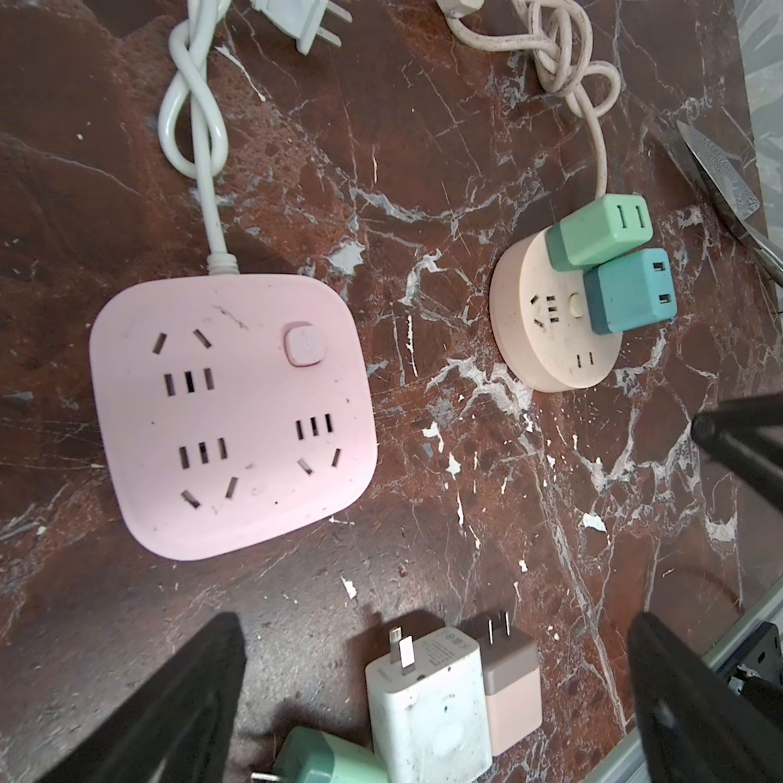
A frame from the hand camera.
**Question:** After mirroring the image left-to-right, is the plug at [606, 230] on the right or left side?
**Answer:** left

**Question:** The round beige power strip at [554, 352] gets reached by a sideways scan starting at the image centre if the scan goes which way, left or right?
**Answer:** right

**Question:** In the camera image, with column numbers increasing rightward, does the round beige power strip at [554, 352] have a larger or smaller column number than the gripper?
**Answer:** larger

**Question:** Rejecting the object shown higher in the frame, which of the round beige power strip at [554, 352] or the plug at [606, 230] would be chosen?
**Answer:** the round beige power strip

